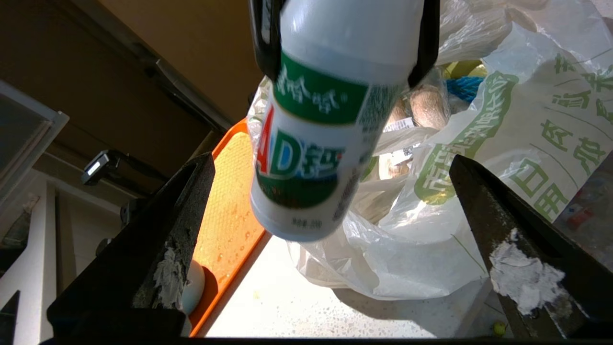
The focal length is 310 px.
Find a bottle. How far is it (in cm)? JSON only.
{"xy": [350, 39], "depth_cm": 9.0}
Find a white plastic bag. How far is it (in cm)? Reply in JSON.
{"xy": [533, 130], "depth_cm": 25.2}
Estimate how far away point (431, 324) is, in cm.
32.3
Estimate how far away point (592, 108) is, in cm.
25.9
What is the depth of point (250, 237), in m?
0.56
